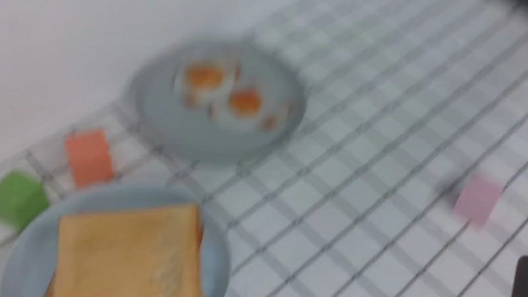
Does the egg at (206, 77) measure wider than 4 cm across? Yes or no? yes
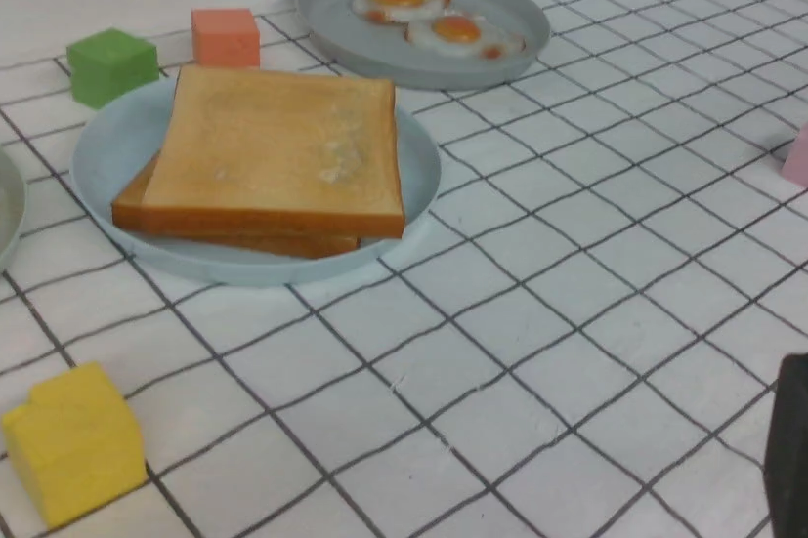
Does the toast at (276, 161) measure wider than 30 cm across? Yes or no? no
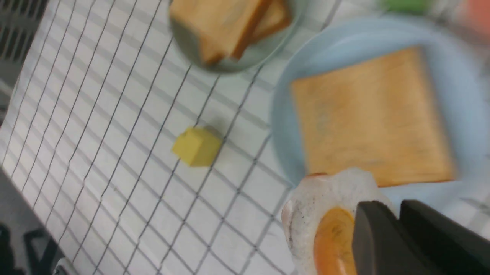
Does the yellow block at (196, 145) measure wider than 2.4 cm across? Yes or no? yes
